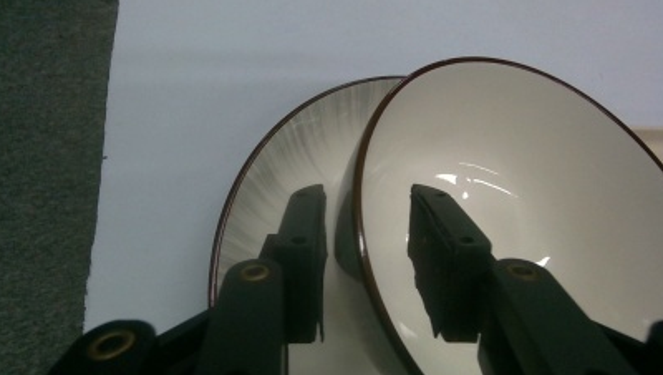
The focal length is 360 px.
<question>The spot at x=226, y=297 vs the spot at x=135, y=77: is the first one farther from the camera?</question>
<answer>No</answer>
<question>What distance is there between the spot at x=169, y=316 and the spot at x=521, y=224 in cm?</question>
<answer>15.4</answer>
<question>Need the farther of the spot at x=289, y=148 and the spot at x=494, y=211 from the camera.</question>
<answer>spot at x=494, y=211</answer>
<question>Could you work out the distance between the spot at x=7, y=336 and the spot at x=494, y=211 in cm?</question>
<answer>85.2</answer>
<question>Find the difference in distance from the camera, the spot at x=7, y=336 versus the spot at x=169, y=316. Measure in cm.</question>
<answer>50.9</answer>
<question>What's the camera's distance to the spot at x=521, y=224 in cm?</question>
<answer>16.4</answer>
